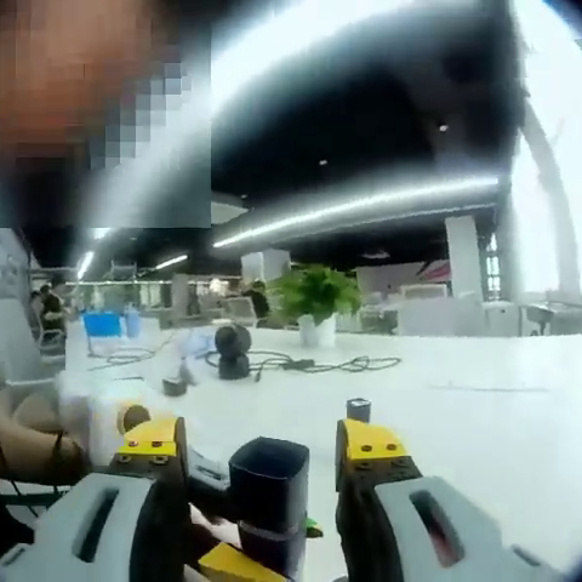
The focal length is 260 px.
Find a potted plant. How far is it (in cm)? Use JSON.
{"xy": [317, 291], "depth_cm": 88.8}
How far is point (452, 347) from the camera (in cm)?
74.3
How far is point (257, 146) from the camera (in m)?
2.522
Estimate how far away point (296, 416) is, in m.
0.392
